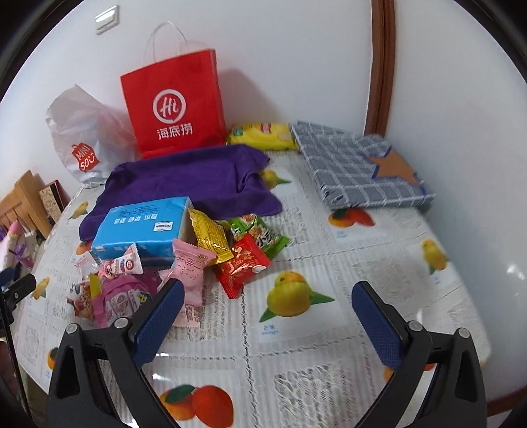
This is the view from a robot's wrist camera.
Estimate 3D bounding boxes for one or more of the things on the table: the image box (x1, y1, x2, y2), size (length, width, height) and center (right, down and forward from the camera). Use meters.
- red snack packet: [215, 233, 271, 299]; [0.056, 0.046, 0.033]; [-0.028, 0.063, 0.230] m

